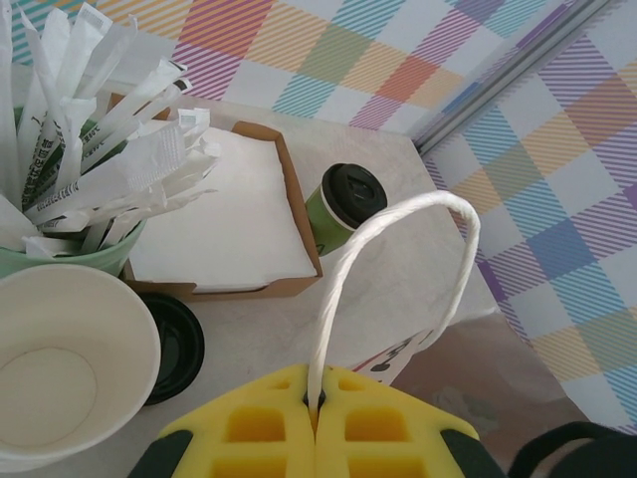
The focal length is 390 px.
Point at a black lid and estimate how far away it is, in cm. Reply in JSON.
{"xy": [177, 324], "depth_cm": 35.1}
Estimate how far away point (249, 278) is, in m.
0.396
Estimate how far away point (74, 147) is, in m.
0.183
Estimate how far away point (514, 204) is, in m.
0.778
